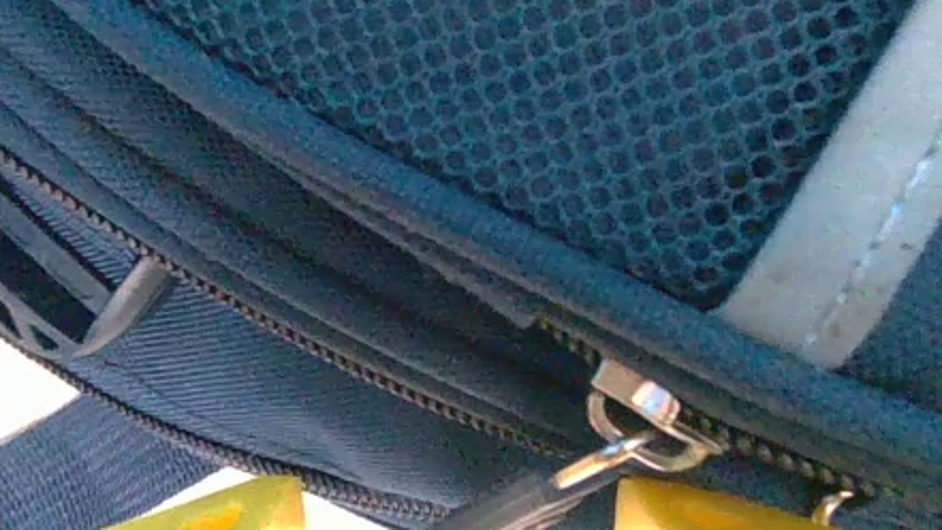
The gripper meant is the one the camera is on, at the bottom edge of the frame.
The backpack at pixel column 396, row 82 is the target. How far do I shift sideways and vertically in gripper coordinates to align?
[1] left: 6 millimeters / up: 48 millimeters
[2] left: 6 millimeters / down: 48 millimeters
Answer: [1] left: 6 millimeters / up: 48 millimeters
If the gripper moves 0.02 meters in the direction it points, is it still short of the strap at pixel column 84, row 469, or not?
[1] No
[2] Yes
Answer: [2] Yes
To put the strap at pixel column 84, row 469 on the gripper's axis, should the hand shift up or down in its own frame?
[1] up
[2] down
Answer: [2] down
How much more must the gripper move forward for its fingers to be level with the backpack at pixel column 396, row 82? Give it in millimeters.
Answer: 10 millimeters.
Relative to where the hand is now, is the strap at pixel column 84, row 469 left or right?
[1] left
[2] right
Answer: [1] left
